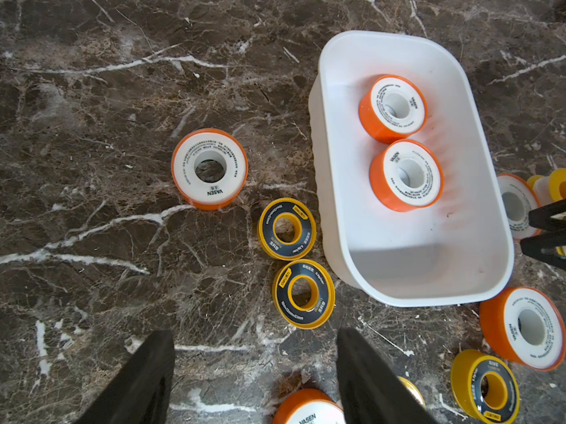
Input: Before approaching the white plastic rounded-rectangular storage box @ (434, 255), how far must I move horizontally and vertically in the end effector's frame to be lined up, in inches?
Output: right: 7.6 in, down: 4.2 in
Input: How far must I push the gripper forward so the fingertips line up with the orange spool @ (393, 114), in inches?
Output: 10.0 in
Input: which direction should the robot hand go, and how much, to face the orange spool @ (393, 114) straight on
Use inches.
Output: right: 6.4 in, up: 0.6 in
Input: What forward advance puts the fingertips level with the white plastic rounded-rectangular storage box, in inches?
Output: 6.6 in
